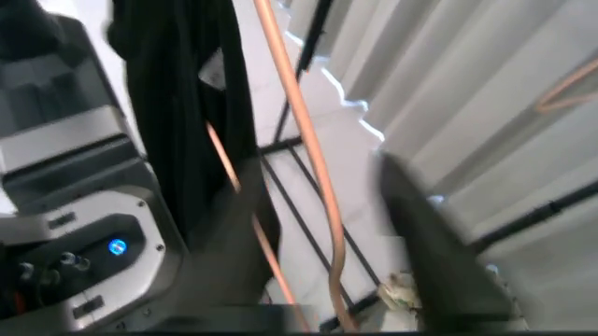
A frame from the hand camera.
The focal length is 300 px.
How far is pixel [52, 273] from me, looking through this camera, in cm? 32.3 cm
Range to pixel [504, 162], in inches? 37.2 in
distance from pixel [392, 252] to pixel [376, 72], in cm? 81.0 cm
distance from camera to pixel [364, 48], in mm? 1354 mm
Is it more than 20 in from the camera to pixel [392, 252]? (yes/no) yes
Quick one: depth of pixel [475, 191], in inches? 41.3 in
